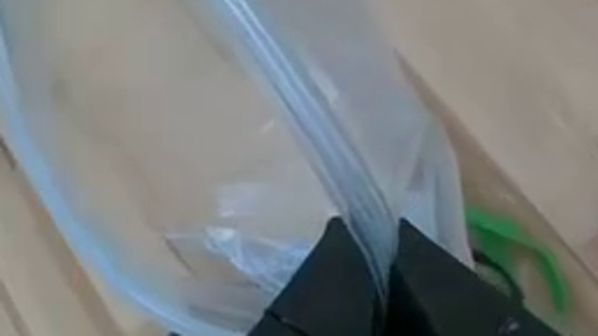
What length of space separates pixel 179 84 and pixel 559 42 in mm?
168

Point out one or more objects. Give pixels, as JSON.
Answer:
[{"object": "clear plastic zip bag", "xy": [128, 54]}]

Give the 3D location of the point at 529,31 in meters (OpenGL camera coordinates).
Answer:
(0.088, 0.053, -0.286)

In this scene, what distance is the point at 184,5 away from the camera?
0.350 metres

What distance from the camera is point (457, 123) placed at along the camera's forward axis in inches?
11.62

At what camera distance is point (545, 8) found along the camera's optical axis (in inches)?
11.17

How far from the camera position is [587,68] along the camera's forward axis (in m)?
0.277

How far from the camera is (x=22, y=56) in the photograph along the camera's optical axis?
387mm

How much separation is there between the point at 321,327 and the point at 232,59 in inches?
10.82

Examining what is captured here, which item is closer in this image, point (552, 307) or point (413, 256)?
point (413, 256)

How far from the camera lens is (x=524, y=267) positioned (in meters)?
0.281

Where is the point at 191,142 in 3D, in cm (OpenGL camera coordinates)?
(-4.9, 1.2, -34.4)

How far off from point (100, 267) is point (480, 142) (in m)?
0.186

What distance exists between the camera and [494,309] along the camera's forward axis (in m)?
0.077

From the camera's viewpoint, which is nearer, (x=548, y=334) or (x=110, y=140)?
(x=548, y=334)

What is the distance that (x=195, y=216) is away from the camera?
0.340 m
